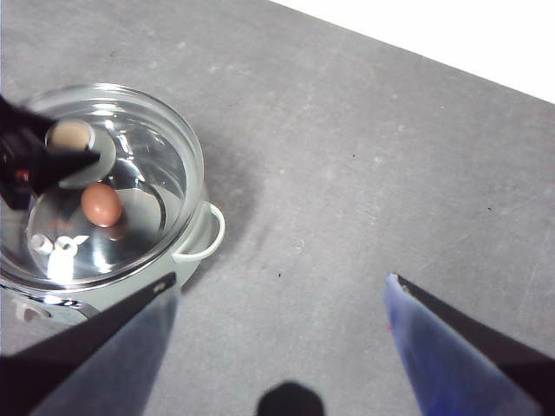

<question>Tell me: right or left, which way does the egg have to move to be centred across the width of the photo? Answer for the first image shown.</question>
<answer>right</answer>
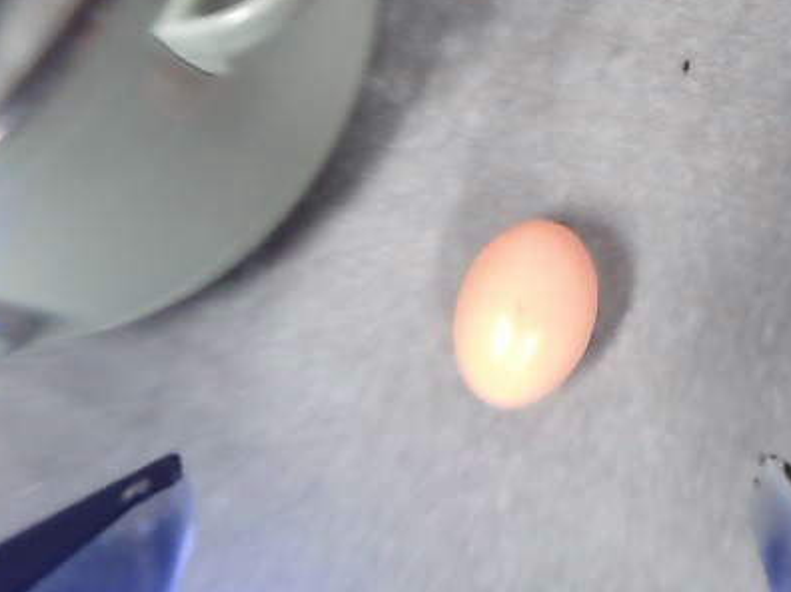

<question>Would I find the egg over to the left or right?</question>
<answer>right</answer>
